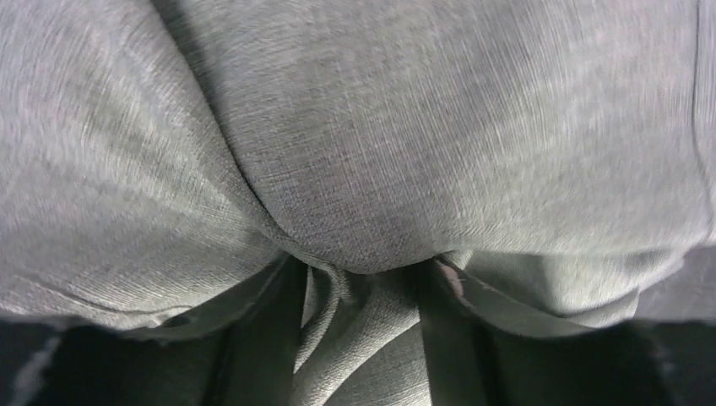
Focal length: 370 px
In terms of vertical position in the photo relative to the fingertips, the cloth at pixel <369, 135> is further up.
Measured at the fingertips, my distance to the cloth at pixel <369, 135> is 5.7 cm.
